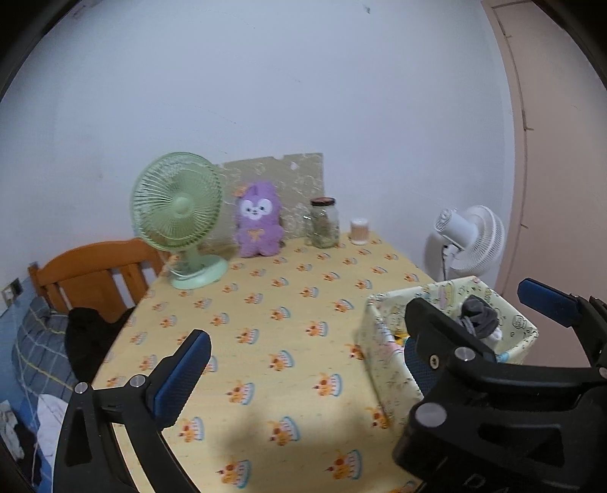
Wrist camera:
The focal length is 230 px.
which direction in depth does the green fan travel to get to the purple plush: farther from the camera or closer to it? Farther.
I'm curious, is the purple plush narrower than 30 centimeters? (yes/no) Yes.
